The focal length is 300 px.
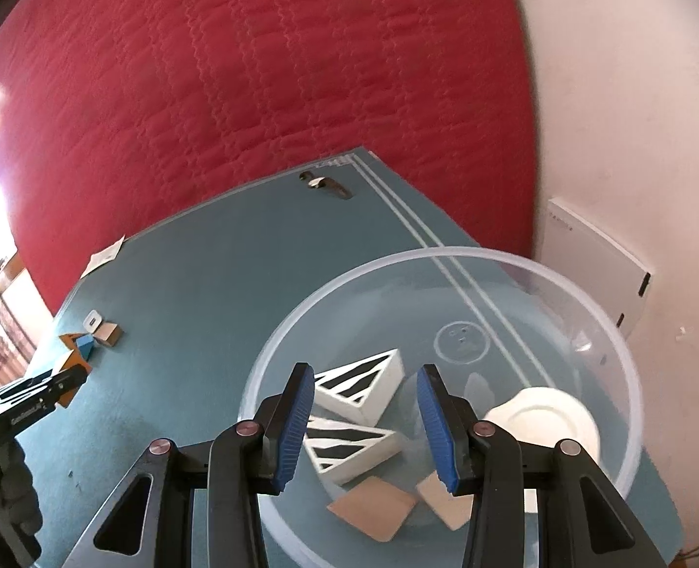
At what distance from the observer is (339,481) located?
133 mm

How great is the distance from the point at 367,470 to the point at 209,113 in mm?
704

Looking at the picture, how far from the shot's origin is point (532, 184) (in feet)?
2.478

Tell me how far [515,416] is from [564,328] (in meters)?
0.084

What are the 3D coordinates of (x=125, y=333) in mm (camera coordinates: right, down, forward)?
(-286, 60, 302)

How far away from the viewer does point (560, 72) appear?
47.5 cm

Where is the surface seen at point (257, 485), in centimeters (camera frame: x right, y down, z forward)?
(-2.5, 5.3, 6.5)

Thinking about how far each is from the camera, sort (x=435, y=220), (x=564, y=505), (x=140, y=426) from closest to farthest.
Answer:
1. (x=564, y=505)
2. (x=140, y=426)
3. (x=435, y=220)

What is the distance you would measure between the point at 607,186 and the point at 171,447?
0.837 metres

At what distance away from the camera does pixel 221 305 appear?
11.62 inches

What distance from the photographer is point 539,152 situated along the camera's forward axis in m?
0.697

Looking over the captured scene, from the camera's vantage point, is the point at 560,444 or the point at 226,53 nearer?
the point at 560,444

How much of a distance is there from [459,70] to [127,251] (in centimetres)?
88.1

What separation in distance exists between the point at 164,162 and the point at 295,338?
644 millimetres

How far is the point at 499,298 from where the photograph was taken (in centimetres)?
21.1

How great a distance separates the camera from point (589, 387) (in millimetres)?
132

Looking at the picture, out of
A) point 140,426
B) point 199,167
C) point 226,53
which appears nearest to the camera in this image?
point 140,426

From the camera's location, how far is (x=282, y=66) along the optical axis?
0.512 metres

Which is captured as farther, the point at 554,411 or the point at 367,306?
the point at 367,306

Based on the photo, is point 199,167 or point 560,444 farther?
point 199,167

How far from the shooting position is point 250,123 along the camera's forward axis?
0.576 meters

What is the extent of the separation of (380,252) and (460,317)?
11.8 centimetres

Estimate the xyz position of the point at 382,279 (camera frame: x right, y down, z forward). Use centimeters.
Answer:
(2.5, -0.3, 22.6)
